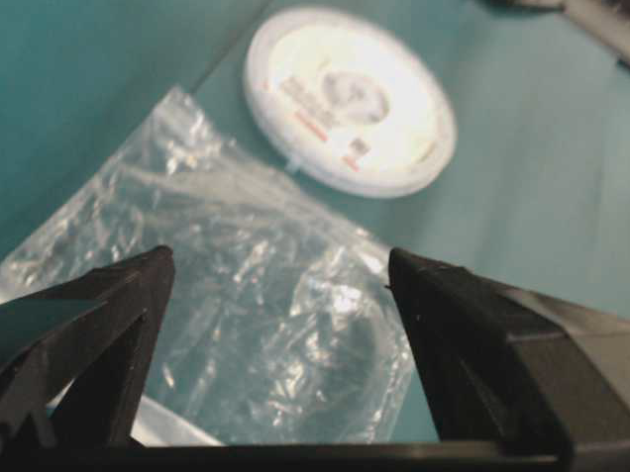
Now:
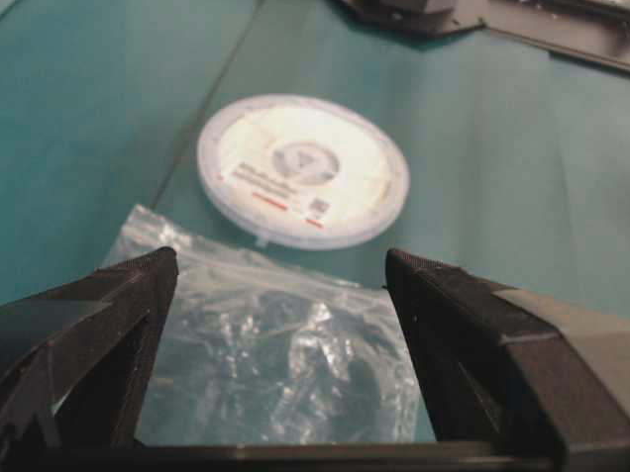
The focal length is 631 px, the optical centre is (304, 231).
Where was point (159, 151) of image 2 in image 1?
[209, 37]
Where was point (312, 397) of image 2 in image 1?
[309, 341]
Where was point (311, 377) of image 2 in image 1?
[312, 321]
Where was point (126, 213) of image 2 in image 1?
[163, 92]
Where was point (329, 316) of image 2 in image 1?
[343, 263]
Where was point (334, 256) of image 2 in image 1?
[362, 203]
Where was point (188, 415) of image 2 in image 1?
[181, 325]
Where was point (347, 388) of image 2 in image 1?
[345, 342]
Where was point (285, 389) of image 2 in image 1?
[284, 326]
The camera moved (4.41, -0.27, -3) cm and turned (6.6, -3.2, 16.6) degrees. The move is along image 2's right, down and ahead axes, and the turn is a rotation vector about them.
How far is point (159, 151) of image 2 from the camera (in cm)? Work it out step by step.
Match in image 1: (209, 37)
Lens distortion: small
Without the rotation = (209, 37) rotated by (-6.6, 3.2, -16.6) degrees = (207, 143)
Parallax in x = 207 - 159 = 48 px
Pixels from centre = 207 - 304 = -97 px
Depth = (focal length * move right - pixels from centre * move ahead) / parallax = (631 * 4.41 - (-97) * (-3)) / 48 = (2782.71 - 291) / 48 = 2491.71 / 48 = 51.9 cm
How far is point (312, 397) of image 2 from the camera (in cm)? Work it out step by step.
Match in image 1: (309, 341)
Lens distortion: small
Without the rotation = (309, 341) rotated by (-6.6, 3.2, -16.6) degrees = (387, 406)
Parallax in x = 387 - 312 = 75 px
Pixels from centre = 387 - 304 = 83 px
Depth = (focal length * move right - pixels from centre * move ahead) / parallax = (631 * 4.41 - 83 * (-3)) / 75 = (2782.71 - (-249)) / 75 = 3031.71 / 75 = 40.4 cm
